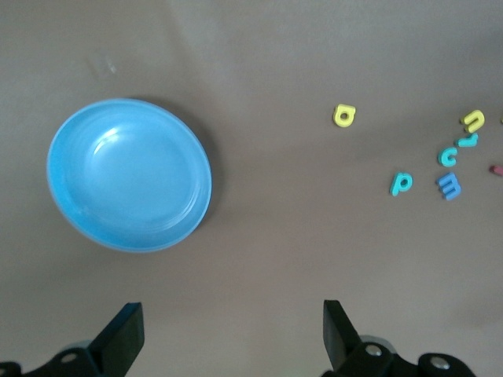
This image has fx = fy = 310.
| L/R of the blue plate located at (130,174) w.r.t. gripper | left |
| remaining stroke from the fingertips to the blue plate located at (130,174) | 0.235 m |
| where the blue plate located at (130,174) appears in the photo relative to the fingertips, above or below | above |
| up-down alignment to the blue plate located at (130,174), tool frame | 0.064 m up |
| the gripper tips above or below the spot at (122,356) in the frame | above |
